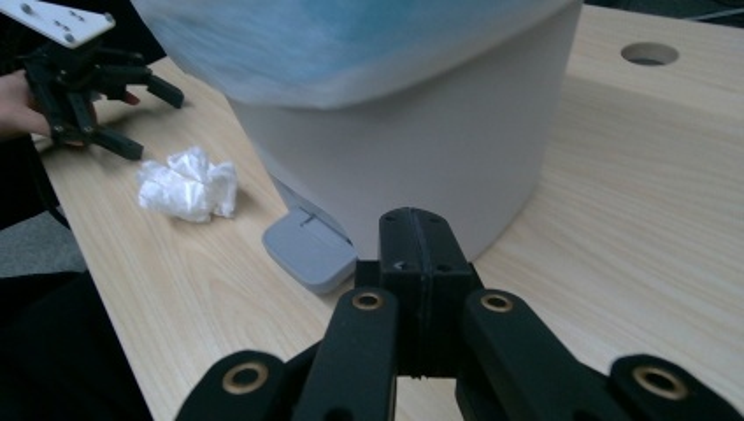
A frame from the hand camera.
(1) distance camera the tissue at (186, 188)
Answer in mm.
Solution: 299 millimeters or so.
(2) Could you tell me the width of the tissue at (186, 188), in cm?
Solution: Just about 5.6 centimeters.
